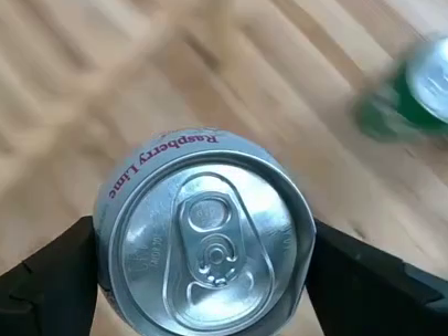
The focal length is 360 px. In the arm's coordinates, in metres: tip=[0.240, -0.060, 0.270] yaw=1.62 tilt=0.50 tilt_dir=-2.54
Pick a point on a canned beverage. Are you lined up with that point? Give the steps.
Canned beverage: pixel (200, 242)
Where the gripper would land: (209, 230)
Offset right in the image ≈ 0.002 m
Offset up in the image ≈ -0.001 m
Image right, in the arm's axes = (cos(yaw), sin(yaw)) = (cos(1.62), sin(1.62)) = (-0.049, 0.999)
Image up, in the arm's axes = (-sin(yaw), cos(yaw)) = (-0.999, -0.049)
Move = offset right * image right + offset up * image up = 0.002 * (-0.049, 0.999) + (-0.001) * (-0.999, -0.049) = (0.001, 0.002) m
Goal = tip + move = (0.240, -0.060) + (0.001, 0.002) = (0.241, -0.058) m
Distance to move = sqrt(0.001^2 + 0.002^2) = 0.002 m
Lined up (within 0.02 m)? 0.002 < 0.02, so yes
